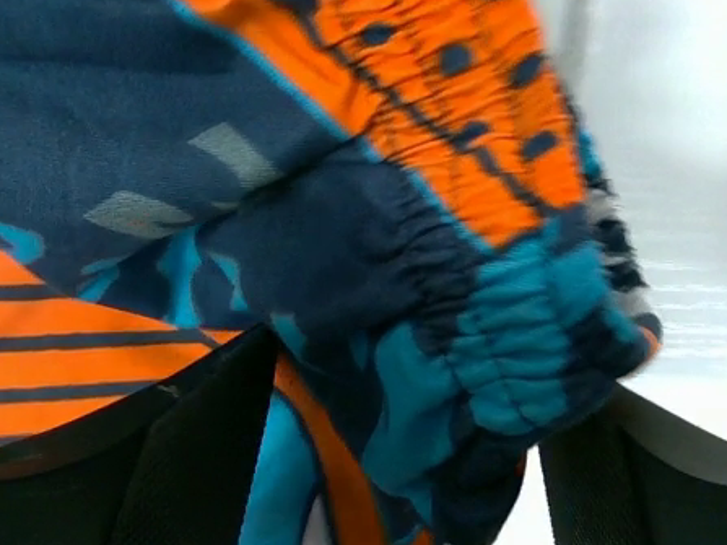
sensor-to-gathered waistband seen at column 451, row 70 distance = 9.8 centimeters
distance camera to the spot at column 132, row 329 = 15.8 centimeters
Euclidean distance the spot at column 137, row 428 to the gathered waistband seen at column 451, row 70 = 7.0 centimeters
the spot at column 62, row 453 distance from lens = 8.1 centimeters
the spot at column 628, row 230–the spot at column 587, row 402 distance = 7.7 centimeters
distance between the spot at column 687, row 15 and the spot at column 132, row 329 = 15.1 centimeters
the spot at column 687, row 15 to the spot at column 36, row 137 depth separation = 2.0 centimeters
